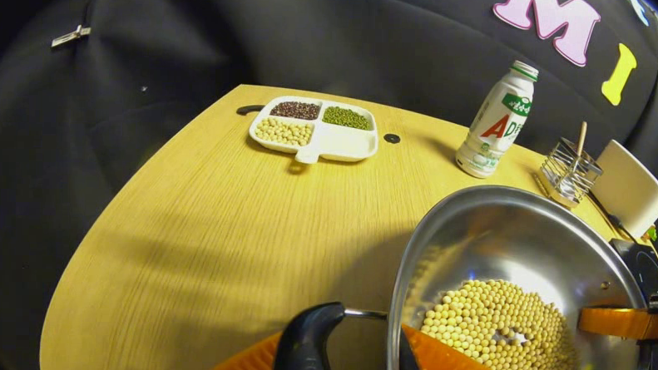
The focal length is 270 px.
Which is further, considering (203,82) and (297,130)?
(203,82)

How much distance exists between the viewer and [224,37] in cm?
42.8

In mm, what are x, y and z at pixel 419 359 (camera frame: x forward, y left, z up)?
(84, -37, -82)

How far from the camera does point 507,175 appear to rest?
0.383 m

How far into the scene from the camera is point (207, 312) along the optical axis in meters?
0.141

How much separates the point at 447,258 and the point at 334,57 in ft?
1.610

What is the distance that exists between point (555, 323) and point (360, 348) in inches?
8.14

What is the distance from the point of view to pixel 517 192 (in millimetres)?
194

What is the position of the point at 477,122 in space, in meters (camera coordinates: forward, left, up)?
(0.325, -0.204, 0.106)

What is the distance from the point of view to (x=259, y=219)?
217 millimetres

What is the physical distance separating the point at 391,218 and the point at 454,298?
0.104 metres

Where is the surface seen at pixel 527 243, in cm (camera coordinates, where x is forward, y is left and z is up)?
(20.3, -19.6, -6.0)

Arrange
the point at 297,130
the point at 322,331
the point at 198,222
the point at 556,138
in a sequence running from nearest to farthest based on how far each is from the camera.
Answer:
the point at 322,331 < the point at 198,222 < the point at 297,130 < the point at 556,138

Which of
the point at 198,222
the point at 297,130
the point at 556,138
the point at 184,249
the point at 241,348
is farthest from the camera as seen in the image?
the point at 556,138

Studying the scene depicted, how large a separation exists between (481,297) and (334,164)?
0.220 meters

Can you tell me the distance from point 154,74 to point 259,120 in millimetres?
355

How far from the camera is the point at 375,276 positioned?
0.624 ft

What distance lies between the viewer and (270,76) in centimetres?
50.1

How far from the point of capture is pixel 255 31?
432 millimetres

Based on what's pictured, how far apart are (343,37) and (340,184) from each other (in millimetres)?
400

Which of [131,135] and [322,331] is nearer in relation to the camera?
[322,331]

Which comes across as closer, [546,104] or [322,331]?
[322,331]

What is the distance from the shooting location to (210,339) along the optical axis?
0.415ft
